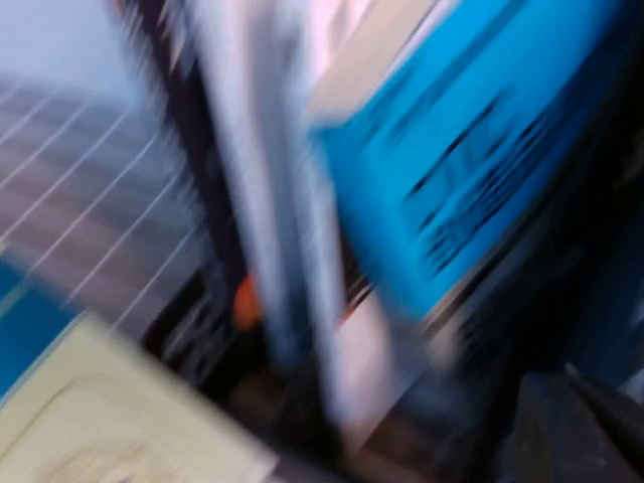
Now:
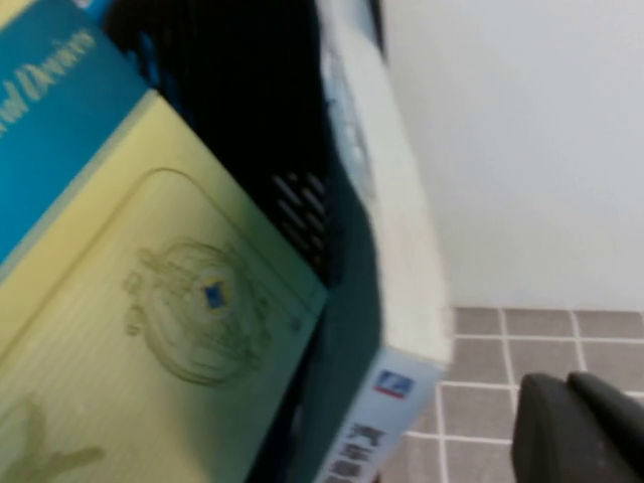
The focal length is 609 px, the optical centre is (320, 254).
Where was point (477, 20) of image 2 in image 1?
out of view
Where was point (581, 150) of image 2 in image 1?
out of view
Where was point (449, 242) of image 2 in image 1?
out of view
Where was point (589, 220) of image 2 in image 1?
out of view
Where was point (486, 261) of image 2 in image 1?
out of view
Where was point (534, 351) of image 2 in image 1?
out of view
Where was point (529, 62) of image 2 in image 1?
out of view
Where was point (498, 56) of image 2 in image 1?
out of view
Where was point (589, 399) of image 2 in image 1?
on the gripper
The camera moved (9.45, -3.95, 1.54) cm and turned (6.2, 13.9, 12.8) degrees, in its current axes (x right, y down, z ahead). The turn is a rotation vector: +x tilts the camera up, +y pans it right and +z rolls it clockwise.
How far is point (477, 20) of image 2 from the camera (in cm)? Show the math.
In image 1: out of view, so can't triangulate
Depth by eye ≈ 31.0 cm
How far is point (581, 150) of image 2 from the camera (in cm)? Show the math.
In image 1: out of view, so can't triangulate
Depth by eye ≈ 35.7 cm
